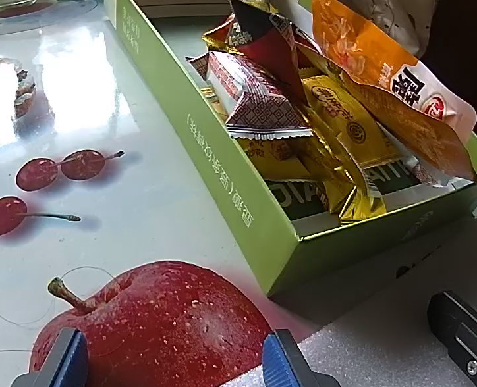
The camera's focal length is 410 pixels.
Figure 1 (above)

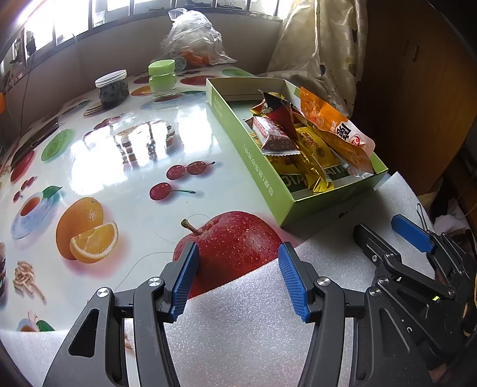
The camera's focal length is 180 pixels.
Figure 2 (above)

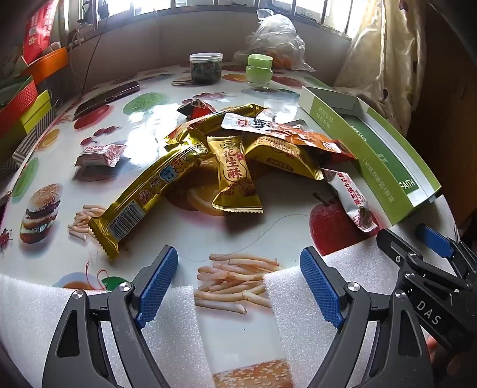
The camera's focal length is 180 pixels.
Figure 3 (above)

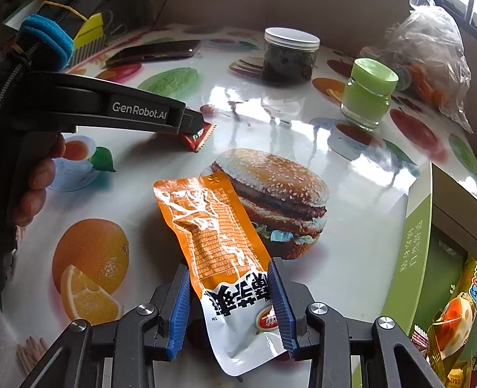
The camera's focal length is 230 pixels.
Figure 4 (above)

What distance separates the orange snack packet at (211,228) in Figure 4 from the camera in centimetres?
Around 11.9cm.
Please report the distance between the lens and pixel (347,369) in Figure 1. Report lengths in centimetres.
I'd say 12.5cm.
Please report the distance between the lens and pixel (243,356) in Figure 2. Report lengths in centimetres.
Roughly 8.0cm.
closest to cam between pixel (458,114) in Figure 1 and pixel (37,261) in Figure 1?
The closer one is pixel (37,261) in Figure 1.
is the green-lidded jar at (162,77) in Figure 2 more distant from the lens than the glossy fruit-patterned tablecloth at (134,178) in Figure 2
Yes.
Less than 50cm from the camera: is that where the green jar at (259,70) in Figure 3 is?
Yes.
